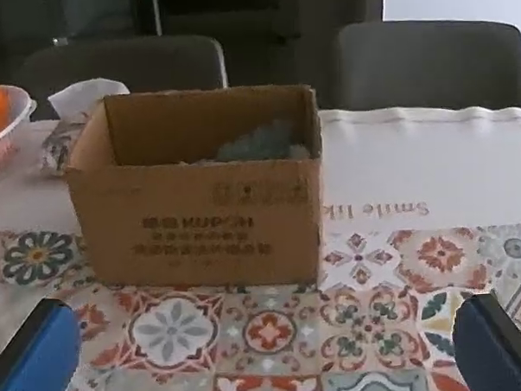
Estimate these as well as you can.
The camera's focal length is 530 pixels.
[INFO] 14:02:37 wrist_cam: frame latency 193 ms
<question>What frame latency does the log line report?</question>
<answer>The log line reports a frame latency of 193 ms.</answer>
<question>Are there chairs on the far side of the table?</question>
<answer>Yes, there are chairs on the far side of the table.</answer>
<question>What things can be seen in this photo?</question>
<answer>A cardboard box, a patterned tablecloth, chairs, a tissue pack, part of a bowl, and gripper fingers.</answer>
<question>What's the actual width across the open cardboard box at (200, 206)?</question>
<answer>~23 cm</answer>
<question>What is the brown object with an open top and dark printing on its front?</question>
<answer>It is a cardboard box.</answer>
